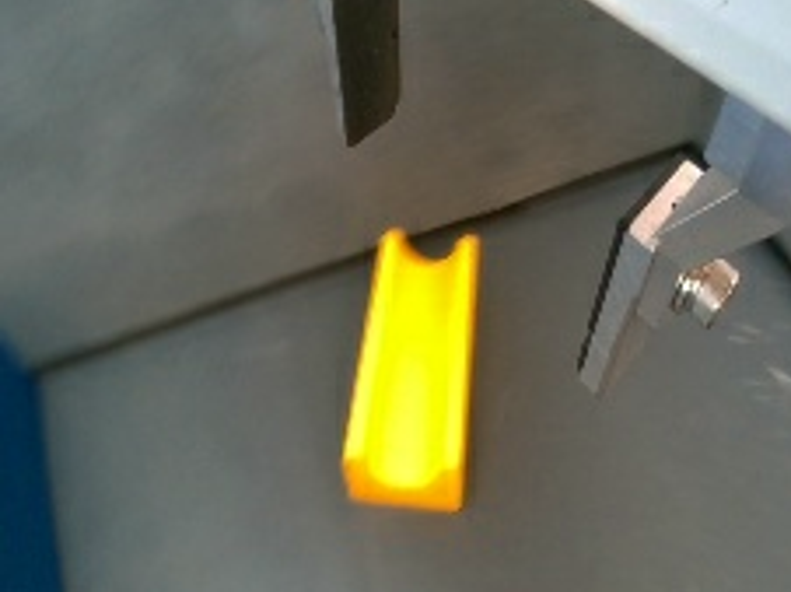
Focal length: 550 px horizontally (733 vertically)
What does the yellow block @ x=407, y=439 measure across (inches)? 2 in
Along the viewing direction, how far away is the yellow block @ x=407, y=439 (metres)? 0.24 m
